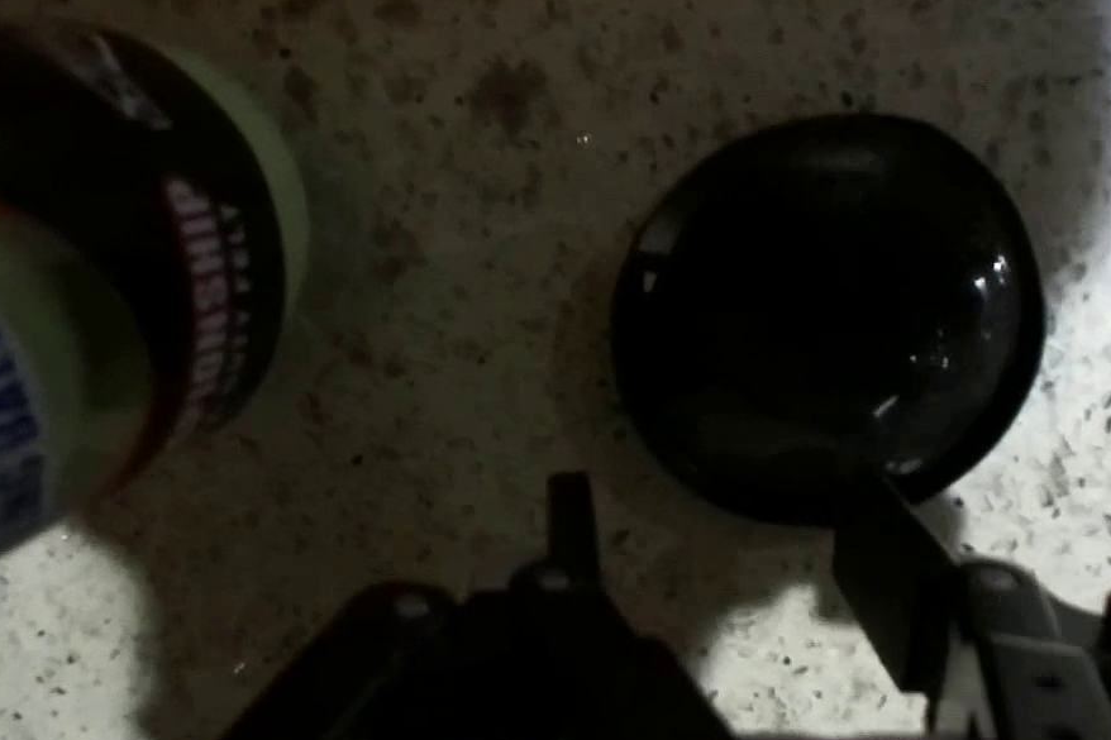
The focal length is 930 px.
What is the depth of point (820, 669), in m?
0.202
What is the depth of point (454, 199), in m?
0.187
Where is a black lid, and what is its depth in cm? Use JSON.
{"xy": [830, 326], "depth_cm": 16.0}
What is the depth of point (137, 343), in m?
0.125
